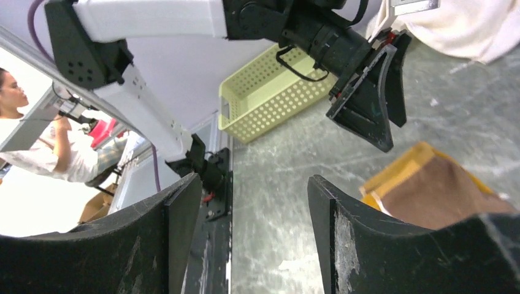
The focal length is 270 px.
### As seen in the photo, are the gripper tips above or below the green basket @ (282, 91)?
Below.

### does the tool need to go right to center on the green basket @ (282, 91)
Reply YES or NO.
YES.

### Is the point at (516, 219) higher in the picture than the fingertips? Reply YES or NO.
NO.

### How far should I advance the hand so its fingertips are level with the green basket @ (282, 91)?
0.375 m forward.

